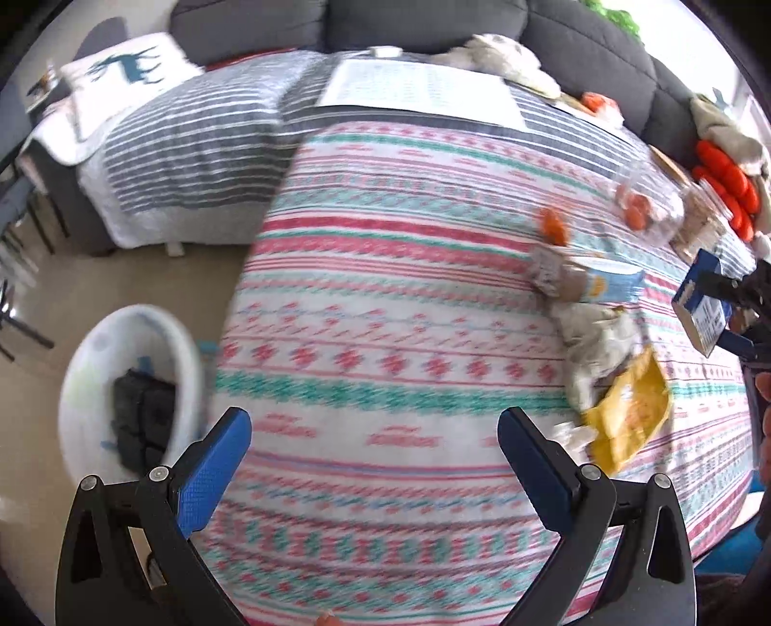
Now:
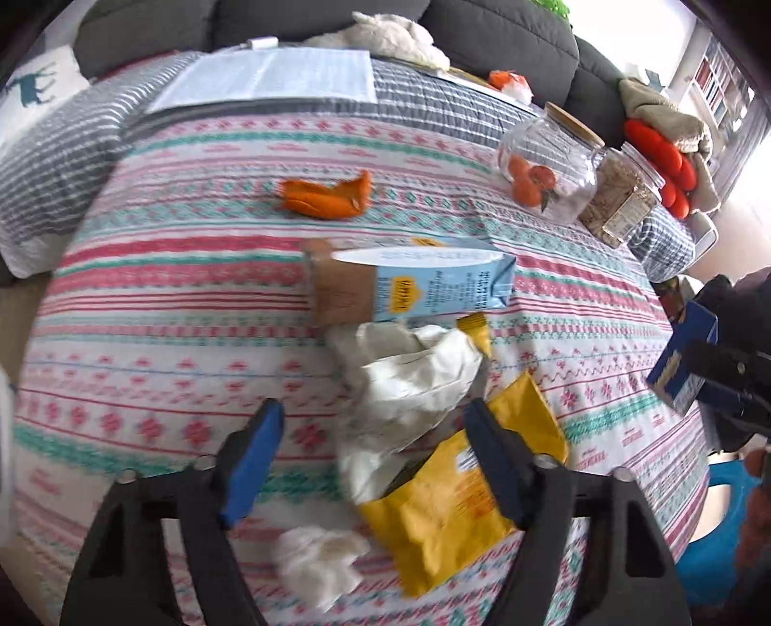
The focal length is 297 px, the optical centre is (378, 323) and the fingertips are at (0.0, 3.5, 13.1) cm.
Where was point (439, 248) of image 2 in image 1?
[605, 260]
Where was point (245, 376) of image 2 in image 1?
[504, 331]
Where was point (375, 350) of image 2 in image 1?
[584, 318]
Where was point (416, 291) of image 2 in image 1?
[603, 285]
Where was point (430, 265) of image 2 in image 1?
[610, 270]
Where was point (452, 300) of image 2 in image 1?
[614, 294]
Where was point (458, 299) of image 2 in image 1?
[619, 294]
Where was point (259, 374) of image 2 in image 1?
[514, 330]
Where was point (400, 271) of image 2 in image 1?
[598, 272]
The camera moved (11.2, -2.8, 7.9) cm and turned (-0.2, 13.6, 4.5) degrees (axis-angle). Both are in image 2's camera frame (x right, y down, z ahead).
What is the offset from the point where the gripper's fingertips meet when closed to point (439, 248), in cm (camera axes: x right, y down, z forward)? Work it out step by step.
In image 1: (605, 260)
Lens distortion: too large to triangulate
Depth by eye ≈ 15.5 cm
Right of the camera ≈ 3.3 cm
Down from the camera ≈ -4.1 cm
From the fingertips = (right, down, depth) - fingertips = (3.3, -4.1, 15.5) - (0.0, 3.5, 13.1) = (3.3, -7.6, 2.4) cm
Is that point where the fingertips would close? no
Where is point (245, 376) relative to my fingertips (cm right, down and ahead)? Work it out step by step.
In image 1: (504, 331)
Lens distortion: too large to triangulate
Depth by eye ≈ 14.2 cm
Right of the camera ≈ -6.9 cm
Down from the camera ≈ 2.7 cm
From the fingertips = (right, down, depth) - fingertips = (-6.9, 2.7, 14.2) - (0.0, 3.5, 13.1) = (-6.9, -0.8, 1.1) cm
Is that point where the fingertips would close? no
